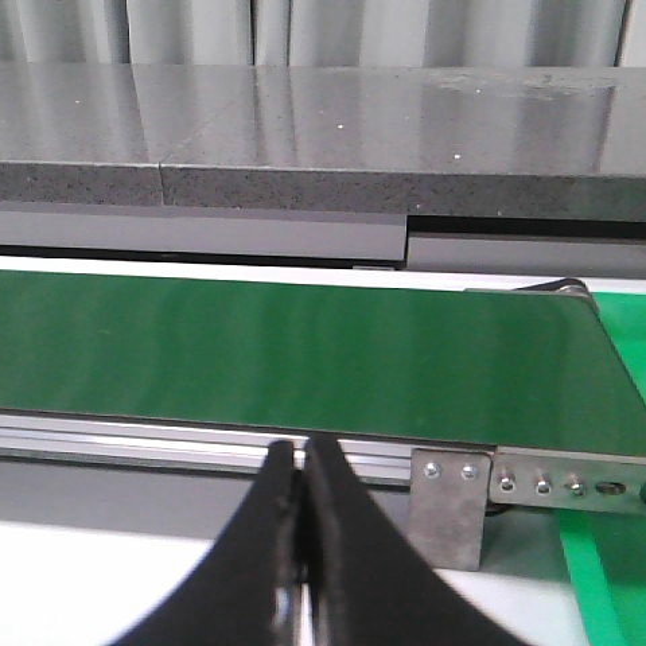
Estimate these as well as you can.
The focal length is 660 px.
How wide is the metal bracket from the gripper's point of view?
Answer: 0.033 m
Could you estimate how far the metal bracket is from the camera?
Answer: 0.297 m
